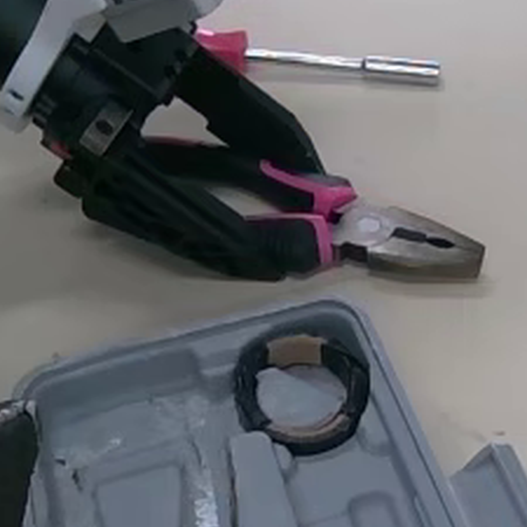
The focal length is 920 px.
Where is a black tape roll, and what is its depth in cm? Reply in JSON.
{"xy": [286, 350], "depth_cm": 30.9}
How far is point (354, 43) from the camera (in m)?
0.43
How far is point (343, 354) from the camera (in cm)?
30.2
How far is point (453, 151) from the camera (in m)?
0.38
